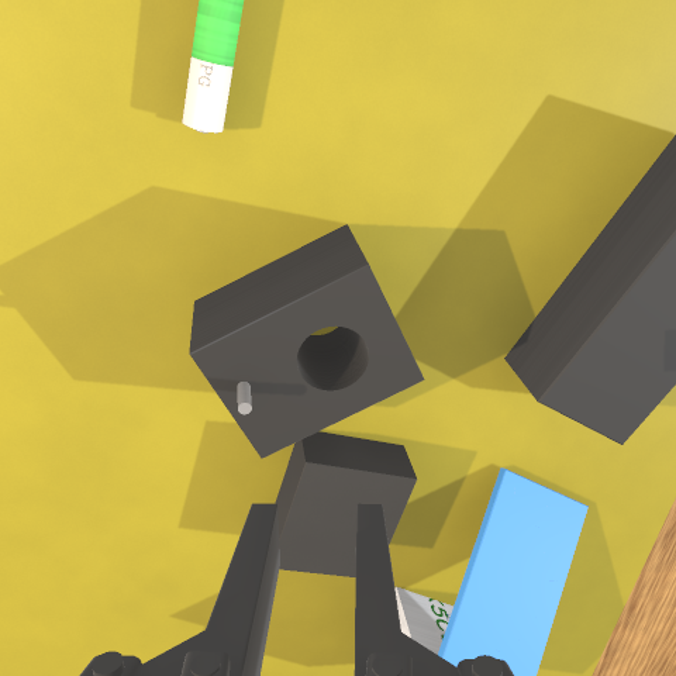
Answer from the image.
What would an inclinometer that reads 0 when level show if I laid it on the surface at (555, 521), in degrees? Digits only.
31

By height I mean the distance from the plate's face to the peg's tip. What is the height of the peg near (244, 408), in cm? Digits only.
1.5

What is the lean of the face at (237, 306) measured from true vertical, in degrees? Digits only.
0

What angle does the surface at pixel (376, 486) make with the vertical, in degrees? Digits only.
90

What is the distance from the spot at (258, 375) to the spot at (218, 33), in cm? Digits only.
11.7

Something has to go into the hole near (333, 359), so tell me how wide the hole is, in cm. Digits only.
2.7

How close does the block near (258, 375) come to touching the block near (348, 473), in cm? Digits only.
2.5

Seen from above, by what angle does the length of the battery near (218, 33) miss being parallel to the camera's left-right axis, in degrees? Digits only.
76

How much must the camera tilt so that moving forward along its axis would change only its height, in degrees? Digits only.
28

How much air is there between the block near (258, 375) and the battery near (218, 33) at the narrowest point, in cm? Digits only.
5.5

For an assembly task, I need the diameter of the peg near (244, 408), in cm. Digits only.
0.5

